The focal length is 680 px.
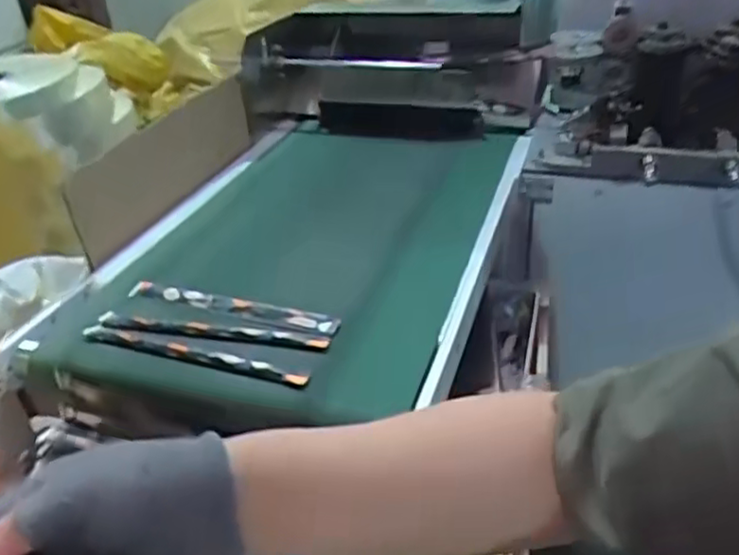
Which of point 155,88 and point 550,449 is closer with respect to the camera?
point 550,449

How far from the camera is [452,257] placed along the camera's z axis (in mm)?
1445

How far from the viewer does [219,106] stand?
101.7 cm

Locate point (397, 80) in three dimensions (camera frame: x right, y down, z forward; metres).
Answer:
(0.044, -0.308, 1.060)

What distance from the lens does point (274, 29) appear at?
3.652ft

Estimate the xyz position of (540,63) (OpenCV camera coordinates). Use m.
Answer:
(0.265, -0.331, 1.062)

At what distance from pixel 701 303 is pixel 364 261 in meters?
0.660

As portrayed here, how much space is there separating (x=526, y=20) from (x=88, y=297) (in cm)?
81.0

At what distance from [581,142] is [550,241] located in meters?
0.166

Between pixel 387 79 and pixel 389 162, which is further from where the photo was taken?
pixel 389 162

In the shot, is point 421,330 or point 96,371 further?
point 421,330

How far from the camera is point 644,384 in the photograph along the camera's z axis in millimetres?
329

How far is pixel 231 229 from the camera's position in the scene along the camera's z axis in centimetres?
122.5

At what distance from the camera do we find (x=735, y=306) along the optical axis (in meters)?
0.925

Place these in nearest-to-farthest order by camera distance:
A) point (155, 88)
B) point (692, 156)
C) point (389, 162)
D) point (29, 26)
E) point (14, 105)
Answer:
1. point (692, 156)
2. point (389, 162)
3. point (14, 105)
4. point (29, 26)
5. point (155, 88)

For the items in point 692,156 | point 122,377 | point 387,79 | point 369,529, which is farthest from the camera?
point 387,79

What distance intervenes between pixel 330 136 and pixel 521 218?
37.1cm

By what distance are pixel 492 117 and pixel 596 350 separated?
39.4 centimetres

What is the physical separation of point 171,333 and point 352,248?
0.743 meters

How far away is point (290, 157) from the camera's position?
1.125 m

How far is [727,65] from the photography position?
2.998 feet

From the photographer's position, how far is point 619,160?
90.4 centimetres

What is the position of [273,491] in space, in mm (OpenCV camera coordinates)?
(-45, 101, 318)
